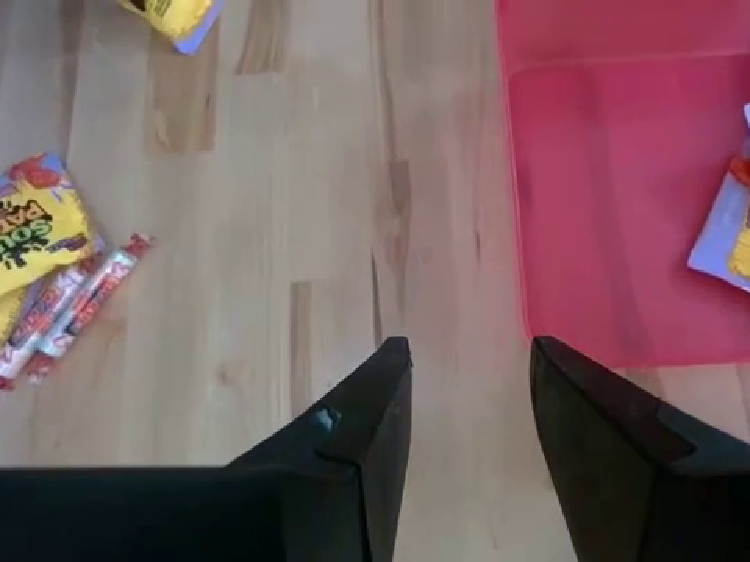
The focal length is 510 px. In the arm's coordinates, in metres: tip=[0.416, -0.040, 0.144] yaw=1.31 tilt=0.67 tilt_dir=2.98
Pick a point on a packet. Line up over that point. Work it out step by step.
Packet: pixel (16, 231)
Spot straight below the gripper: (482, 404)
Gap right in the picture ≈ -0.237 m
Gap up in the picture ≈ 0.086 m
Picture right, in the arm's axes = (cos(yaw), sin(yaw)) = (cos(1.31), sin(1.31)) = (0.258, 0.966)
Picture up, in the arm's axes = (-sin(yaw), cos(yaw)) = (-0.966, 0.258)
Move = gap right · picture right + gap up · picture up = -0.237 · (0.258, 0.966) + 0.086 · (-0.966, 0.258) = (-0.144, -0.207) m
Target = tip + move = (0.416, -0.040) + (-0.144, -0.207) = (0.272, -0.247) m
Length of the move = √((-0.144)² + (-0.207)²) = 0.252 m
Lined up to begin with (within 0.02 m)? 0.252 ≥ 0.02, so no
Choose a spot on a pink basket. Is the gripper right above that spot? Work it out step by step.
Pink basket: pixel (633, 75)
Spot straight below the gripper: (482, 404)
Gap right in the picture ≈ 0.091 m
Gap up in the picture ≈ 0.179 m
Picture right, in the arm's axes = (cos(yaw), sin(yaw)) = (cos(1.31), sin(1.31)) = (0.258, 0.966)
Picture up, in the arm's axes = (-sin(yaw), cos(yaw)) = (-0.966, 0.258)
Move = gap right · picture right + gap up · picture up = 0.091 · (0.258, 0.966) + 0.179 · (-0.966, 0.258) = (-0.149, 0.134) m
Target = tip + move = (0.416, -0.040) + (-0.149, 0.134) = (0.267, 0.094) m
Length of the move = √((-0.149)² + 0.134²) = 0.200 m
Lined up (within 0.02 m)? 0.200 ≥ 0.02, so no
